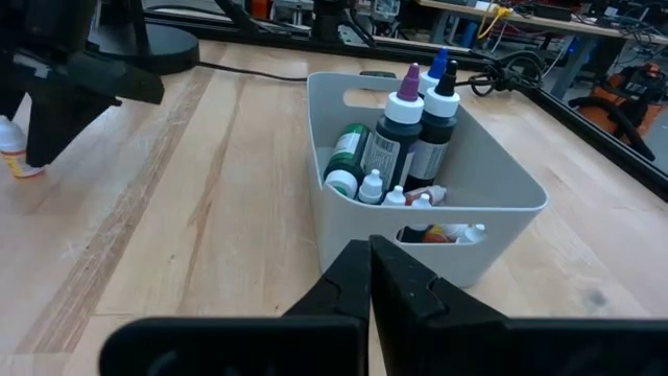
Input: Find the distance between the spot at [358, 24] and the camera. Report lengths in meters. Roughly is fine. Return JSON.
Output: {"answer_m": 0.63}
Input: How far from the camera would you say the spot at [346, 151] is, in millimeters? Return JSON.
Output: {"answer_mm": 296}
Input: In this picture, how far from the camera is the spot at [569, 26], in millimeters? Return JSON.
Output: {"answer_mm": 2118}
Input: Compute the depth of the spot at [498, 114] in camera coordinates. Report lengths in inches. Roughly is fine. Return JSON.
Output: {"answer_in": 21}
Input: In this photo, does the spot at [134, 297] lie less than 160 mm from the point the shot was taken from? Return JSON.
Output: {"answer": false}
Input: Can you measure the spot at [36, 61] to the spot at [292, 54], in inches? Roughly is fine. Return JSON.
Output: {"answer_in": 17}
